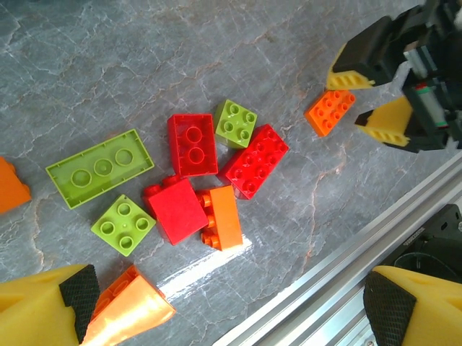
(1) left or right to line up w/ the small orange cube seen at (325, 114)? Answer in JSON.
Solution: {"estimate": "right"}
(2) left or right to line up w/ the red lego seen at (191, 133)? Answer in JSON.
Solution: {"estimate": "left"}
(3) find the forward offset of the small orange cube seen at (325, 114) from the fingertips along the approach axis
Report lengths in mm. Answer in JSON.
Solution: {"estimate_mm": 224}
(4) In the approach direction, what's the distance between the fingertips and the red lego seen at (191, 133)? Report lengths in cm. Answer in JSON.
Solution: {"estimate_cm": 14.5}
